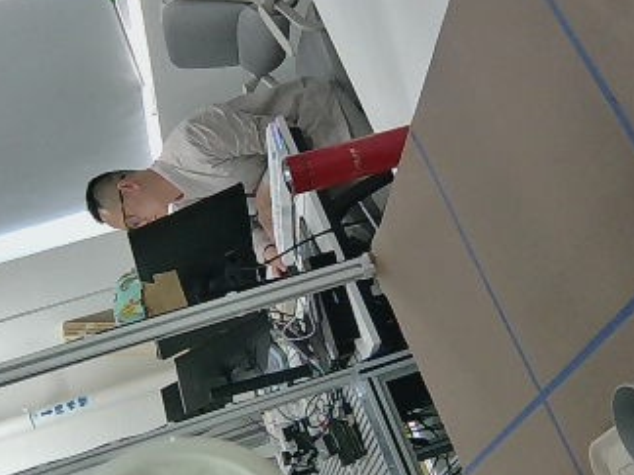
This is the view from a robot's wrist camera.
* **the surface at (120,333) or the surface at (505,16) in front:** the surface at (505,16)
* **nearer of the surface at (173,448) and the surface at (582,38):** the surface at (173,448)
* **the surface at (451,214) distance to camera:** 1187 mm
* **the surface at (537,251) z distance from camera:** 987 mm
* **the surface at (439,217) camera depth:** 1228 mm
